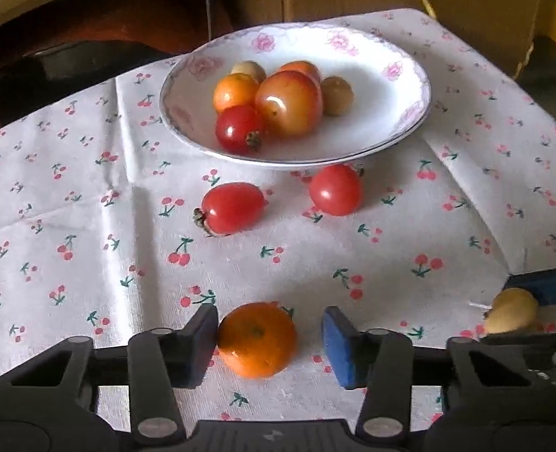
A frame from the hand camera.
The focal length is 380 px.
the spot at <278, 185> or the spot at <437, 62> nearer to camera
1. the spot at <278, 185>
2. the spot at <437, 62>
1.
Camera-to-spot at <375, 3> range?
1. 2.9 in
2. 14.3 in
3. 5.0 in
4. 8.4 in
2.
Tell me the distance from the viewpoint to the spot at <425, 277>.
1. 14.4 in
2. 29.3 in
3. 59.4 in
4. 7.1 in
4.
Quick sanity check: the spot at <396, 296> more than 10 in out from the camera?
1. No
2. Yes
1.
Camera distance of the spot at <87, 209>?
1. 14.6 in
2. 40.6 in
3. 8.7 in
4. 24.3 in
3.
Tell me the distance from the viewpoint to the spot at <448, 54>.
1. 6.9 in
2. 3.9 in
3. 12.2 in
3.
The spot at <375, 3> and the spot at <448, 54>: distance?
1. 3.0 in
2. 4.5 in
2.
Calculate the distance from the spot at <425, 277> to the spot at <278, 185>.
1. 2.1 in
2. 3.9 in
2.
